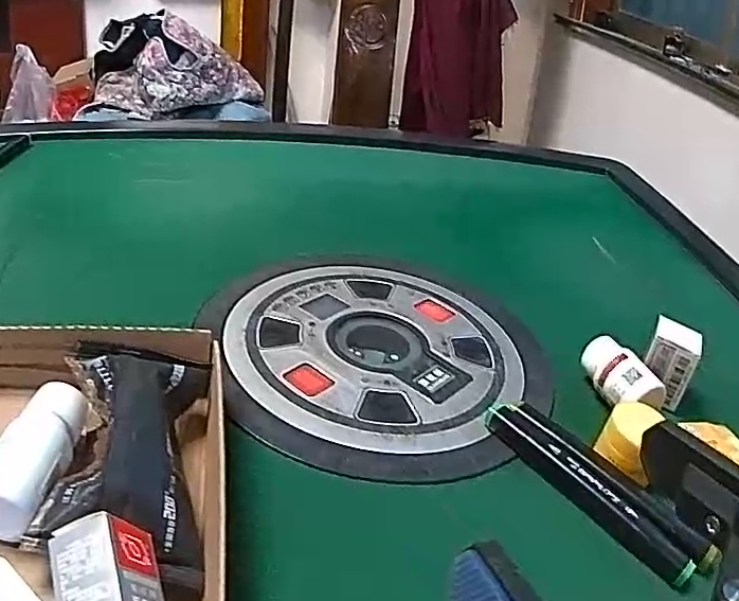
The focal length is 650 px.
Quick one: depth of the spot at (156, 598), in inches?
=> 7.7 inches.
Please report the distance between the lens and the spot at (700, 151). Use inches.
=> 59.6 inches.
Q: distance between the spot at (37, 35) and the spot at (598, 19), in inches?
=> 76.4 inches.
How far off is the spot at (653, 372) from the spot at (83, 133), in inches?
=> 25.0 inches.
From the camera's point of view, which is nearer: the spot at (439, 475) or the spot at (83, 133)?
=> The spot at (439, 475).
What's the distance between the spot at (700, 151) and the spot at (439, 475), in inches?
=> 60.4 inches.
